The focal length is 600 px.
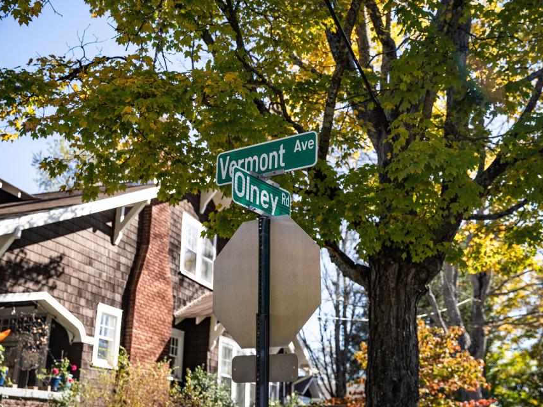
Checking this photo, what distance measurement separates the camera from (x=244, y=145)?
30.5ft

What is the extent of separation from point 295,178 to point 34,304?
9.24 meters

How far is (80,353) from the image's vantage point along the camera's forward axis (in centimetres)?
1492

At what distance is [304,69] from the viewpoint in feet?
40.0

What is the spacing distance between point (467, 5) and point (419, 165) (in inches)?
141

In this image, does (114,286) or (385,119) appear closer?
(385,119)

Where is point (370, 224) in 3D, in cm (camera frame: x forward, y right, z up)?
(982, 162, -35)

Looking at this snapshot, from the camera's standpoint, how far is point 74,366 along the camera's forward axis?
14.3m

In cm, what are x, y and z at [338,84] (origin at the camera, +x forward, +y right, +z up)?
(984, 111, 197)

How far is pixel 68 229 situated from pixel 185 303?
5.71 m

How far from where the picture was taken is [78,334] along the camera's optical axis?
14723mm

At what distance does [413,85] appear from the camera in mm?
10152

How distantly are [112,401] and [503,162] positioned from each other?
1001 cm

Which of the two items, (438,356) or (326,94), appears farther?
(438,356)

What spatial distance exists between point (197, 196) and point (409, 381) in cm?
1316

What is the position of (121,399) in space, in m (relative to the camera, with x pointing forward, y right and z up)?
(13.78, -3.44, -4.49)

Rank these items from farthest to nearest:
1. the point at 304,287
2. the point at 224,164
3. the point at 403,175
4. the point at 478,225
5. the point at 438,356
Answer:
the point at 438,356 → the point at 478,225 → the point at 403,175 → the point at 224,164 → the point at 304,287

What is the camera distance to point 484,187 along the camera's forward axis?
37.3 ft

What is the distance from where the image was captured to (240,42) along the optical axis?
1072cm

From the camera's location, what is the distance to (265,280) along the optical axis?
4.44 metres

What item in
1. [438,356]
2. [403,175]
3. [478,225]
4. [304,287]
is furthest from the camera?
[438,356]

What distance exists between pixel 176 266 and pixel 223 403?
4482 mm

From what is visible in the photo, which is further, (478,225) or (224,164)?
(478,225)
